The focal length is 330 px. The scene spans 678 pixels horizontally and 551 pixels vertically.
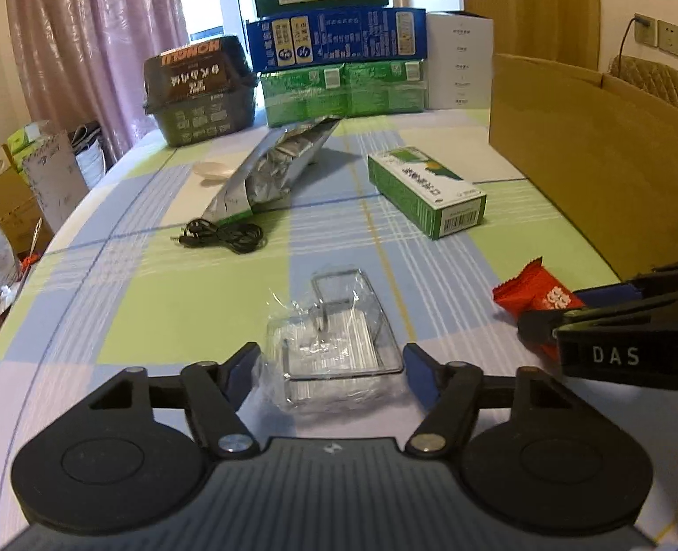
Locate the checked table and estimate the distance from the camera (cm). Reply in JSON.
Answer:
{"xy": [118, 296], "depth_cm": 23.7}

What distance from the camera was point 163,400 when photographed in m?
0.084

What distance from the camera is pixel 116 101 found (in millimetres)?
1119

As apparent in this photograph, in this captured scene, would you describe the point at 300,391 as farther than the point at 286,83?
No

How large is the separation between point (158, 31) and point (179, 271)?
1453mm

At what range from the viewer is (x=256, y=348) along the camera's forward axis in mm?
138

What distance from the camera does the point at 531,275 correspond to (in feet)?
0.572

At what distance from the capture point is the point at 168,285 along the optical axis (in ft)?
0.797

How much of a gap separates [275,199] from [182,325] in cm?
15.5

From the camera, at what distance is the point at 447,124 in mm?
453

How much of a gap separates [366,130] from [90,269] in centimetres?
40.5

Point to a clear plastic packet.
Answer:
(334, 344)

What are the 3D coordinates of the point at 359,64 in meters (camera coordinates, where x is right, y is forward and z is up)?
(0.034, 0.437, 0.328)

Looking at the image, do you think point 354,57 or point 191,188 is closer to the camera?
point 191,188

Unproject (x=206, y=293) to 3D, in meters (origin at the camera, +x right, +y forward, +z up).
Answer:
(-0.099, 0.232, -0.014)

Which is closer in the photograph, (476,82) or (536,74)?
(536,74)

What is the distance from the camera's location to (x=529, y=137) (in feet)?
0.947

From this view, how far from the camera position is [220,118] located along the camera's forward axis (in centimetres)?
47.7

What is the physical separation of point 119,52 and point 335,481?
5.625 feet
